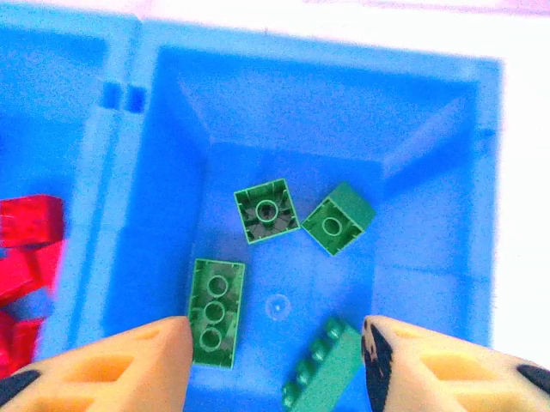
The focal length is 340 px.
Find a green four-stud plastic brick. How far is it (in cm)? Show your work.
Position in the image: (266, 206)
Opposite edges: (240, 218), (292, 203)
Apparent size = sqrt((292 - 240)^2 + (218 - 203)^2) = 54 px
Real size ≈ 3.2 cm
Depth = focal length * real size / apparent size = 340 * 3.2 / 54 = 20.1 cm
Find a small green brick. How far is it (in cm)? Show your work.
Position in the image: (216, 292)
Opposite edges: (208, 365), (220, 261)
Apparent size = sqrt((220 - 208)^2 + (365 - 261)^2) = 105 px
Real size ≈ 6.2 cm
Depth = focal length * real size / apparent size = 340 * 6.2 / 105 = 20.1 cm
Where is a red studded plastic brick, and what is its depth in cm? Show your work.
Position in the image: (31, 218)
Opposite edges: (29, 196), (33, 245)
Apparent size = sqrt((33 - 29)^2 + (245 - 196)^2) = 49 px
Real size ≈ 3.2 cm
Depth = focal length * real size / apparent size = 340 * 3.2 / 49 = 22.2 cm
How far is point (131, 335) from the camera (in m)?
0.078
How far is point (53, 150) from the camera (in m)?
0.244
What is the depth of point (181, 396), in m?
0.084
